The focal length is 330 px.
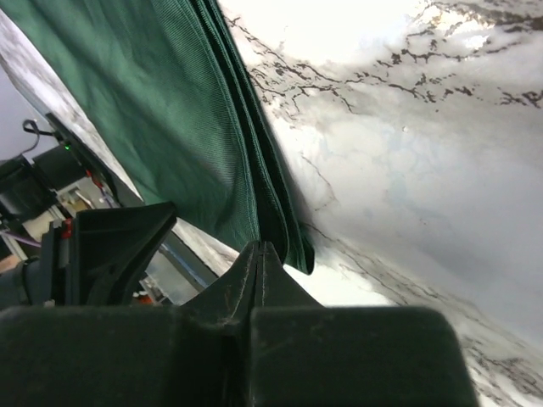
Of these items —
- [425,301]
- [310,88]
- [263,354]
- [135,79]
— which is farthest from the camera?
[135,79]

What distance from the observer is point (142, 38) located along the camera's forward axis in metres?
0.17

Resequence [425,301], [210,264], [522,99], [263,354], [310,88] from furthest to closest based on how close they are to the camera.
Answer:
[210,264], [425,301], [310,88], [522,99], [263,354]

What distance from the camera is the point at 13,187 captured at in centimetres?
45.8

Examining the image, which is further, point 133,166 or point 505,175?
point 133,166

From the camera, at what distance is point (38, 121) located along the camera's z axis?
68.2 cm

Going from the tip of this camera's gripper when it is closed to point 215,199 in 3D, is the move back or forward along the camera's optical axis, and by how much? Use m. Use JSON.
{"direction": "forward", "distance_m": 0.072}

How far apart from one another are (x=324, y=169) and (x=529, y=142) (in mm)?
68

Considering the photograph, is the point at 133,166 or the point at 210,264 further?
the point at 210,264

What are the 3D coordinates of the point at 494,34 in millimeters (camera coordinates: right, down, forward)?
(46, -35, 68)

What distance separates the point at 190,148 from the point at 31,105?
0.65 m

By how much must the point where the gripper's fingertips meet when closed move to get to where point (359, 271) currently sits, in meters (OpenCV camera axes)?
(0.046, 0.012, 0.008)

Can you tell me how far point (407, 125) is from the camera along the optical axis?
9.5 centimetres

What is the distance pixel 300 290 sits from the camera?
9.0cm

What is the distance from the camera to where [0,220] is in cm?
45.9

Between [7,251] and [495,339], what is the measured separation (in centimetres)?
296.4

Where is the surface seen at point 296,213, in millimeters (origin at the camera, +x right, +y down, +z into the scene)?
(11, 4, 167)

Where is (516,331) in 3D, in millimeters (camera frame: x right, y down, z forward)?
(81, 42, 109)

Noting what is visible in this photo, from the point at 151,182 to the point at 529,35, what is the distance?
302 mm

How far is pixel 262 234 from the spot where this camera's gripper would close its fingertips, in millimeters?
33

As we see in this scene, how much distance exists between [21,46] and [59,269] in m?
0.33

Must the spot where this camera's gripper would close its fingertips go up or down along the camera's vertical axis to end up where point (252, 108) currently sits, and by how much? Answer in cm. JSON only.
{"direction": "up", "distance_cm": 6.0}

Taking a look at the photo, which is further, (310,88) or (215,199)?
(215,199)

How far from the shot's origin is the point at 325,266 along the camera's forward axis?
17.8cm

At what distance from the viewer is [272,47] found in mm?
114

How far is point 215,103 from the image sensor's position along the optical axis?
15.7cm

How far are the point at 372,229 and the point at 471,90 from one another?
0.216 feet
